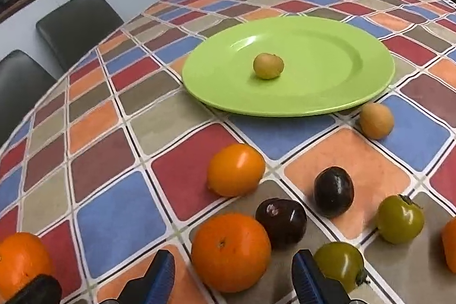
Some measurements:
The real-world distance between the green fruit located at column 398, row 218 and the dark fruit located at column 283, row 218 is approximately 61mm.
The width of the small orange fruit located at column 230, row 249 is 37mm.
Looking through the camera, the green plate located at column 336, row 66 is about 230mm away.
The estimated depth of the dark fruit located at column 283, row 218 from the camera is 129mm.
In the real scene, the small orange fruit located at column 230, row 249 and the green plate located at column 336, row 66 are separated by 211mm, point to point.
